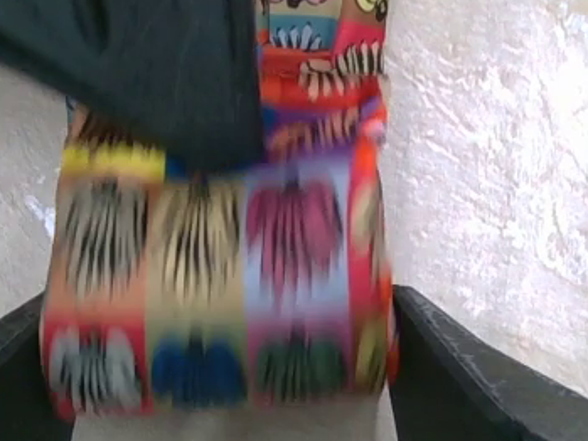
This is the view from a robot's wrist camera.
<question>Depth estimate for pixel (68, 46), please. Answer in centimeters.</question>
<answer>9.9 centimeters</answer>
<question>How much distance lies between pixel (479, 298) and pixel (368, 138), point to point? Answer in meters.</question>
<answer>0.055 meters</answer>
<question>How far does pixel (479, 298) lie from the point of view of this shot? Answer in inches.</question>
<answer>6.4 inches</answer>
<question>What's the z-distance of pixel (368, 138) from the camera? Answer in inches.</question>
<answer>5.0 inches</answer>
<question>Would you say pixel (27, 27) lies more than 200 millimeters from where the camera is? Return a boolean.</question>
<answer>false</answer>
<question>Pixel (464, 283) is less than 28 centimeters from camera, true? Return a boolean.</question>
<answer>true</answer>
